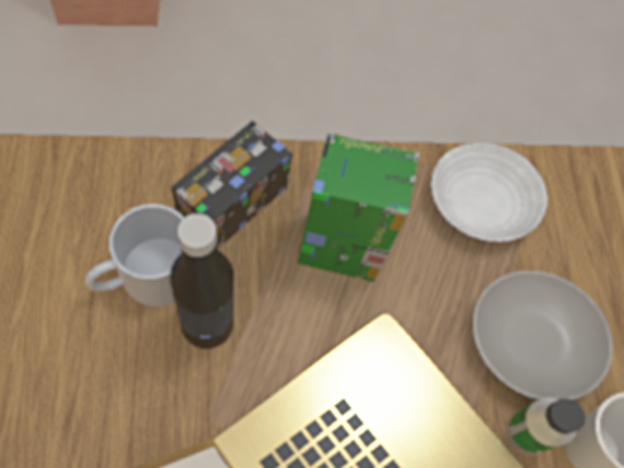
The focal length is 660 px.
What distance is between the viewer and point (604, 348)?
0.74 m

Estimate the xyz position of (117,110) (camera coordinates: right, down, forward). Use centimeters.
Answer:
(-48.7, -31.1, 162.1)

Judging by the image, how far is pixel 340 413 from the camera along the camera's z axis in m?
0.69

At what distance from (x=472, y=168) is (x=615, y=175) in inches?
6.99

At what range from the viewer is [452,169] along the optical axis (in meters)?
0.83

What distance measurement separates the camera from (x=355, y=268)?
745 mm

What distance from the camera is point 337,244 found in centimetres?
70.3

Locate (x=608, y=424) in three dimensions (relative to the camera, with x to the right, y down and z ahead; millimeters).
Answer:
(296, 193, 709)

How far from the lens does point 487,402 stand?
723 mm

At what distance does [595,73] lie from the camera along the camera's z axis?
1.82 m

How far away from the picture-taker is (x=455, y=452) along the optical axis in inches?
26.90

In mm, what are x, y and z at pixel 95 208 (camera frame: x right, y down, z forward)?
(-260, -31, 773)

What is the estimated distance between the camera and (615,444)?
0.71m
